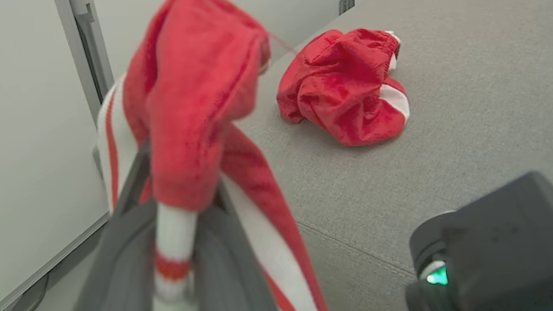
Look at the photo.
> From this vantage point, how far off is pixel (x=318, y=232)? Write numbers in words.
forty-four centimetres
> Tell me how far into the scene pixel (x=355, y=134) sits, measured from the camera. Write numbers in words.
forty-seven centimetres
> Where along the depth axis is pixel (x=499, y=124), counting from the camera? Write numbers in words.
fifty-one centimetres
> Taking pixel (x=484, y=138) as the reference, how far behind it is pixel (x=442, y=23) in depth? Write numbers in words.
twenty-six centimetres
> dist pixel (x=352, y=203) to pixel (x=285, y=37)? Write numbers in words.
eighty-nine centimetres
> distance camera pixel (x=285, y=37)
Write numbers in words.
one hundred twenty-three centimetres
